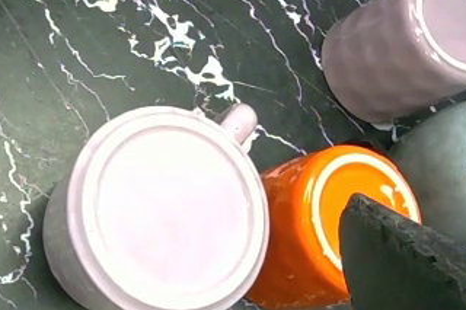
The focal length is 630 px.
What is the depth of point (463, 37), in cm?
40.1
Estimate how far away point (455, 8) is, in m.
0.405
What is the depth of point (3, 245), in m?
0.338
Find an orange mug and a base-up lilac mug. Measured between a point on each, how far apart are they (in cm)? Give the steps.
Orange mug: at (313, 182), depth ≈ 32.3 cm
Base-up lilac mug: at (155, 224), depth ≈ 28.6 cm
Gap in the image plane ≈ 8.3 cm
Depth gap = 32.3 - 28.6 = 3.7 cm
Straight-line distance = sqrt(gap in the image plane^2 + depth gap^2) = sqrt(8.3^2 + 3.7^2) = 9.1 cm
